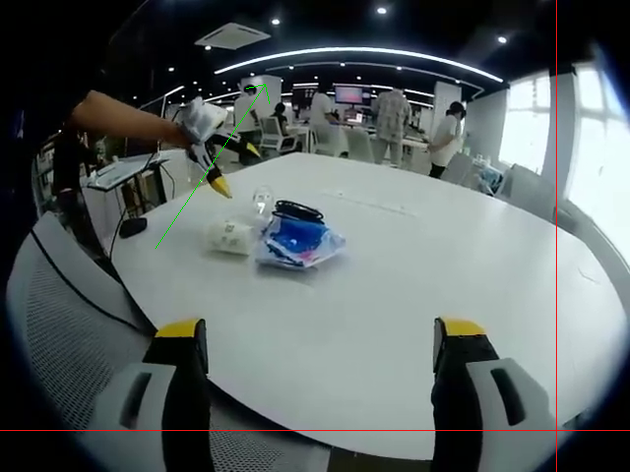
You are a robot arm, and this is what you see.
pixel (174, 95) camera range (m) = 4.30
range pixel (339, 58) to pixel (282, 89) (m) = 2.03
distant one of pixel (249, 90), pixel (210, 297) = pixel (249, 90)
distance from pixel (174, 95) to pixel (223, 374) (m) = 7.53
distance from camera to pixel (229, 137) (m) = 0.38
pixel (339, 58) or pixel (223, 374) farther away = pixel (339, 58)
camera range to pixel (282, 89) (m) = 5.10
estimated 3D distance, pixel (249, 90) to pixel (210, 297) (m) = 4.01
